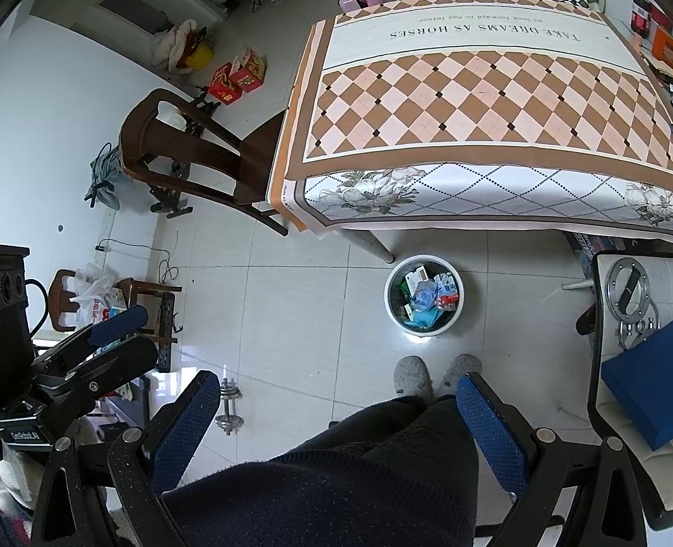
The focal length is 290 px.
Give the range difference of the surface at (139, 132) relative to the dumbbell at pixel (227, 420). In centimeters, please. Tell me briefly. Approximately -62.1 centimeters.
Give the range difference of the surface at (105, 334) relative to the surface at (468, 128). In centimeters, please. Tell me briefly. Approximately -22.9 centimeters.
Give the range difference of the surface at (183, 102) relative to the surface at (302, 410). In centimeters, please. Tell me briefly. Approximately -37.1 centimeters.
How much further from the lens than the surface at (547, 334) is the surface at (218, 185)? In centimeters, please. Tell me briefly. About 98.7 centimeters further away.
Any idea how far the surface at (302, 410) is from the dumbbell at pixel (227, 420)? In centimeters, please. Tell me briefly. ~49.1 centimeters
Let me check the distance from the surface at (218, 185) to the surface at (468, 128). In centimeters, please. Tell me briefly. Approximately 183.1 centimeters.
